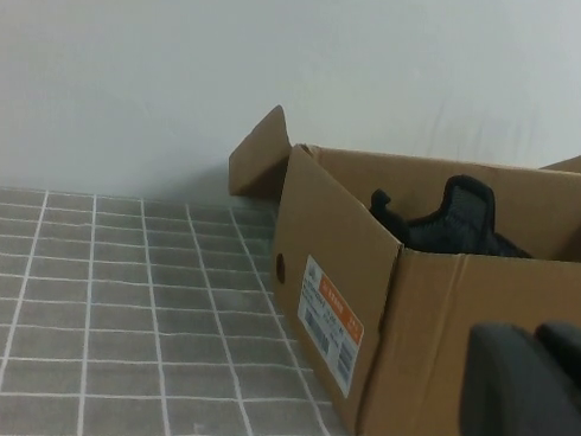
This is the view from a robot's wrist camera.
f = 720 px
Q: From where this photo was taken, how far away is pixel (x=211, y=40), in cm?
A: 72.6
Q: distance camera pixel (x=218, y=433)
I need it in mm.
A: 424
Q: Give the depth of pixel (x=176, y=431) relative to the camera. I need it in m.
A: 0.418
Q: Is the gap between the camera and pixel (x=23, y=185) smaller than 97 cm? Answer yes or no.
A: Yes
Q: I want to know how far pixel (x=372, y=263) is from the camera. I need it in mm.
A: 426
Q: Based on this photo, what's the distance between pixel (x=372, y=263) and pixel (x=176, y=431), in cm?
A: 15.2
